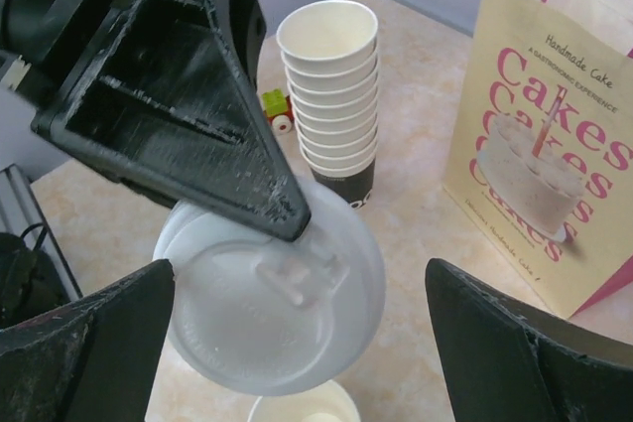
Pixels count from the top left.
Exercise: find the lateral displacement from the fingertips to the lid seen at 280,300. 0.007 meters to the left
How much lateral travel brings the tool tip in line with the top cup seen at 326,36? 0.019 meters to the right
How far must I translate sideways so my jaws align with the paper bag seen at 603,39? 0.191 meters to the right
